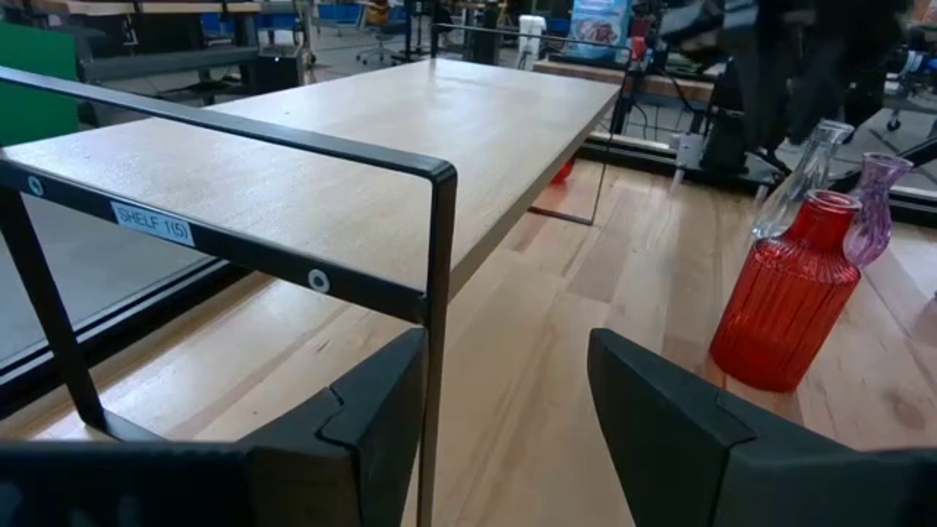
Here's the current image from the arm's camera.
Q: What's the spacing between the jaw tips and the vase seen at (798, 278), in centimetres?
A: 25.0
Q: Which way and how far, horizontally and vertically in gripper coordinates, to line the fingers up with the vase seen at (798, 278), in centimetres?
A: 18.3 right, 4.6 down
